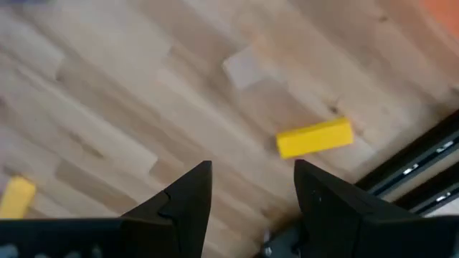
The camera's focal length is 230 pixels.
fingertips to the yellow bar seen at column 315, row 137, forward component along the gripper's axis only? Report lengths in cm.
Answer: 12.8
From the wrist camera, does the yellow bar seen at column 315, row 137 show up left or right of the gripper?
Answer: right
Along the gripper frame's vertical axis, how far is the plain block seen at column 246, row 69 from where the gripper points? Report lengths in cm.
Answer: 3.0 up
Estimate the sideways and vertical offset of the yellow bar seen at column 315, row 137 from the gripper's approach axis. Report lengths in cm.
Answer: 7.3 right, 3.7 down
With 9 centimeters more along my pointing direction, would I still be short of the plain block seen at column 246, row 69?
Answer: Yes
